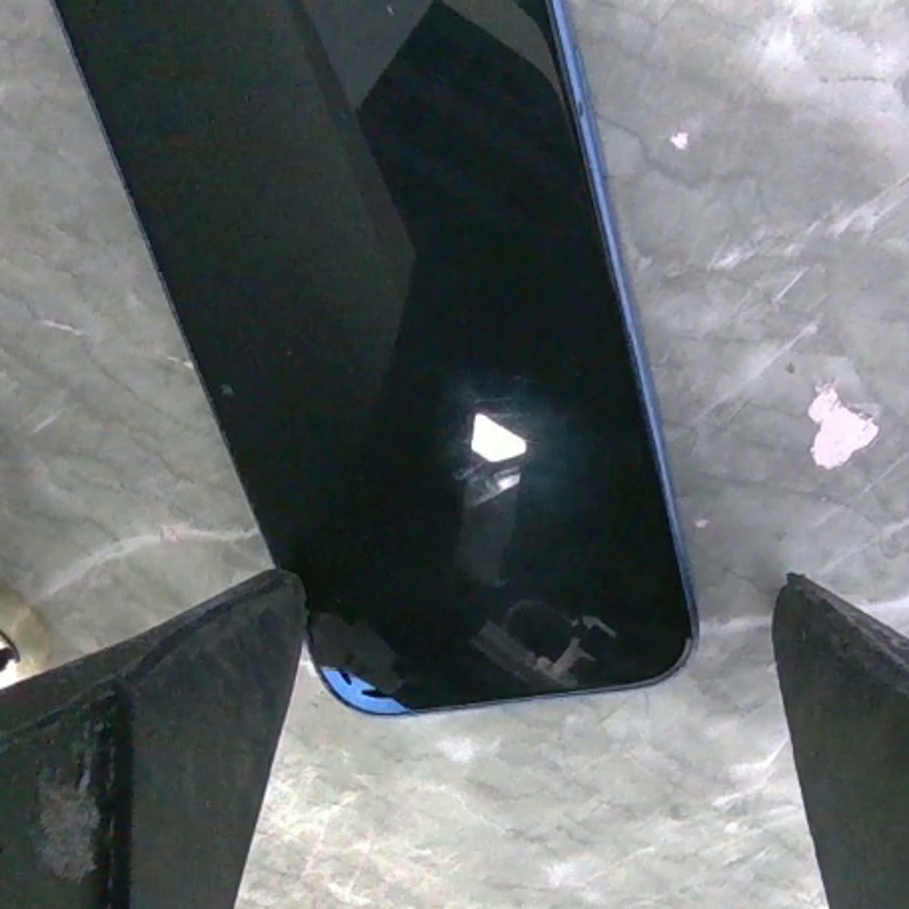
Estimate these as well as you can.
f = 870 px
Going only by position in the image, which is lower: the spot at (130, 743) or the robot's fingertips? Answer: the spot at (130, 743)
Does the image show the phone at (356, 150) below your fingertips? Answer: no
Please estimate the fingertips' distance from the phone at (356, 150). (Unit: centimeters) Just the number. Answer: 7.5
